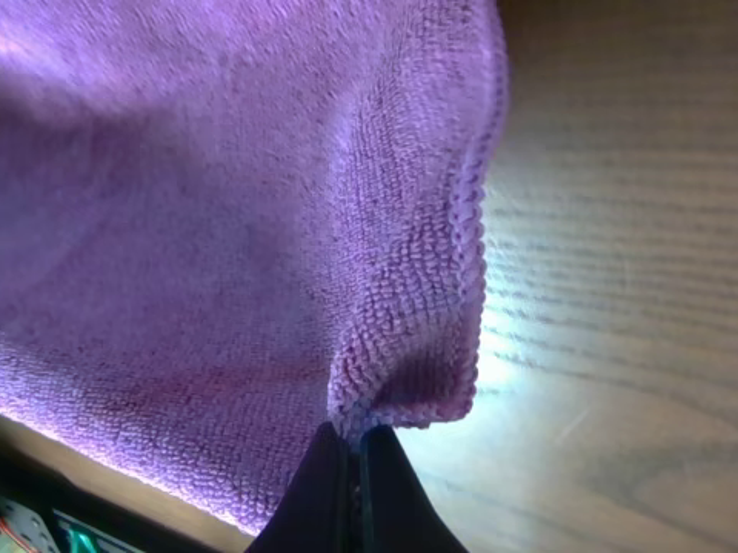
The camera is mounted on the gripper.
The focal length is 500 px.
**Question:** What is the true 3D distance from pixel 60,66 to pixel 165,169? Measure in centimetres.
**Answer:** 6

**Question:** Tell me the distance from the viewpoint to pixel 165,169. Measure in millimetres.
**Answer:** 191

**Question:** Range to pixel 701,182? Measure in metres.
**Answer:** 0.13

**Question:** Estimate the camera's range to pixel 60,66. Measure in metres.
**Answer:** 0.19

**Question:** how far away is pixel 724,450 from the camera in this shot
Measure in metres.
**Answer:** 0.17

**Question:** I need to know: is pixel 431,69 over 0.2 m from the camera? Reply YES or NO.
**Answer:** NO.

